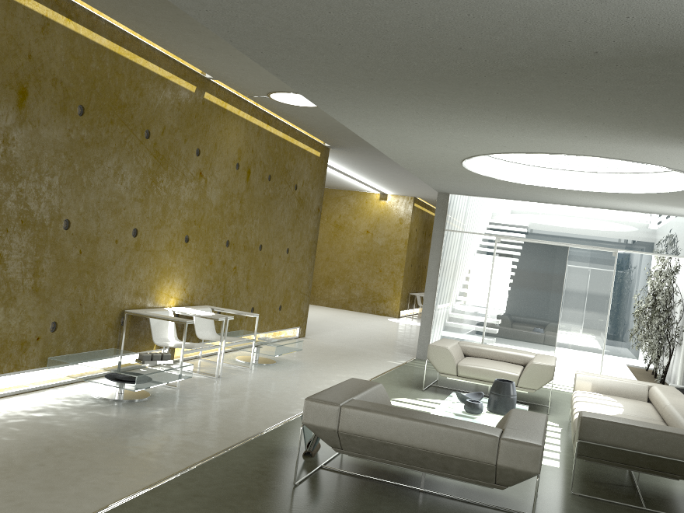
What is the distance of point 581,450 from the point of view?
199 inches

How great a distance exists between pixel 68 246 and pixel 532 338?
7.06 meters

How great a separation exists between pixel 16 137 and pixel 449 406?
14.5 ft

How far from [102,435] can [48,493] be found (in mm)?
1151

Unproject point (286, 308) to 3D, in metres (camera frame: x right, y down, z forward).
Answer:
(-0.89, 0.84, 11.00)

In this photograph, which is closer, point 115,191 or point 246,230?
point 115,191

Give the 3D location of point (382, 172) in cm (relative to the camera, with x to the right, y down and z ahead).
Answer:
(83, -174, 1426)

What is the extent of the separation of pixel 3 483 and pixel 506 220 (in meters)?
8.43

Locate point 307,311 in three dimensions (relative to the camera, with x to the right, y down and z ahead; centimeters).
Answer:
(-60, 95, 1192)

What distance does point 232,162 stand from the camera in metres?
8.70

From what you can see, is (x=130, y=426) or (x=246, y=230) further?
(x=246, y=230)

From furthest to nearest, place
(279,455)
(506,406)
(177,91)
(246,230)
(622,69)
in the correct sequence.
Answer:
(246,230), (177,91), (506,406), (279,455), (622,69)

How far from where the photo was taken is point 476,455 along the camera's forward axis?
4.02 meters

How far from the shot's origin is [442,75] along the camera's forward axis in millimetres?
4341

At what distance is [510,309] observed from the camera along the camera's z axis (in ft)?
34.9

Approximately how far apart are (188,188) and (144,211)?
0.86 meters

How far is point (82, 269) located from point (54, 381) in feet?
3.37

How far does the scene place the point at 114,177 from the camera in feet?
21.5

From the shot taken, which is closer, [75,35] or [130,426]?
[130,426]

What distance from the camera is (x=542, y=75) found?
4044 mm

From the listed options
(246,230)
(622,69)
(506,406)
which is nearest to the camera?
(622,69)

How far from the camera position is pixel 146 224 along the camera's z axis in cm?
713

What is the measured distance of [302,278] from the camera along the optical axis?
11.5 metres
